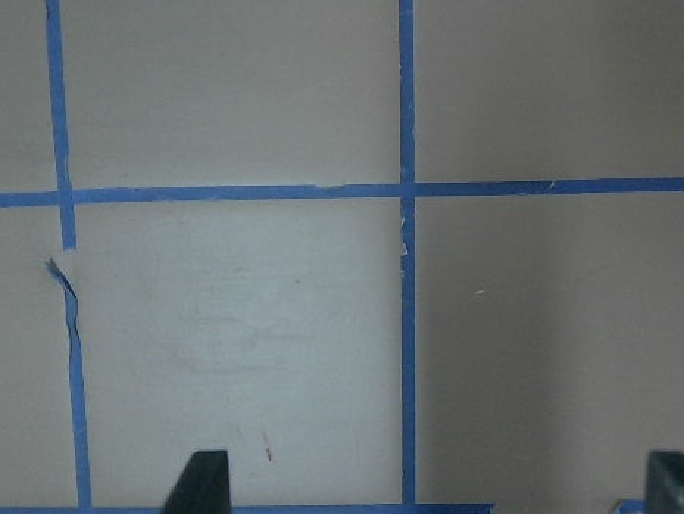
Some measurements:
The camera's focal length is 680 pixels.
Query: What is the distance between the camera and point (534, 317)? Spell it out.
Result: Four hundred eighty-seven millimetres
Query: Camera-to-point (206, 311) range? Spell it out.
Result: Five hundred millimetres
Query: What depth does the camera see point (206, 361) at? Spell it out.
Result: Five hundred six millimetres
Query: Looking at this photo, what's the depth of point (437, 274)? Spell it out.
Result: Four hundred eighty-six millimetres
Query: Compute the depth of point (442, 276) in camera coordinates. Spell it out.
Result: Four hundred eighty-six millimetres
Query: If you stretched a string from point (442, 276) straight to point (286, 96), how long would it be? Spell it out.
Result: One hundred sixty-seven millimetres
Query: Guess how far point (286, 96) is from the lens. Spell it out.
Result: Four hundred seventy millimetres
